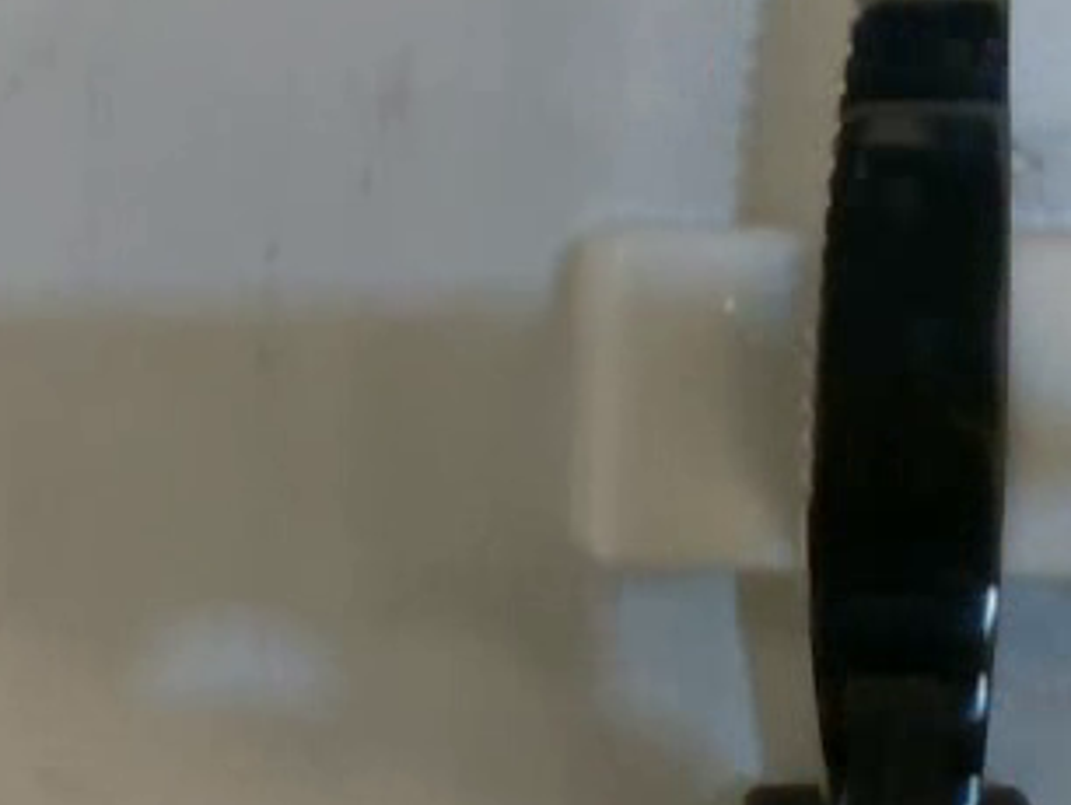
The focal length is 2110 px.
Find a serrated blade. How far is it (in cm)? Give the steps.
Position in the image: (911, 330)
Endpoints: (822, 255), (1004, 261)
Span in the image = sqrt((1004 - 822)**2 + (261 - 255)**2) = 182 px
Physical span ~ 1.4 cm
Depth = focal length * physical span / span in the image = 2110 * 1.4 / 182 = 16.2 cm
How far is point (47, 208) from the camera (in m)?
0.21
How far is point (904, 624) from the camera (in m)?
0.17
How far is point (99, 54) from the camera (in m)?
0.21
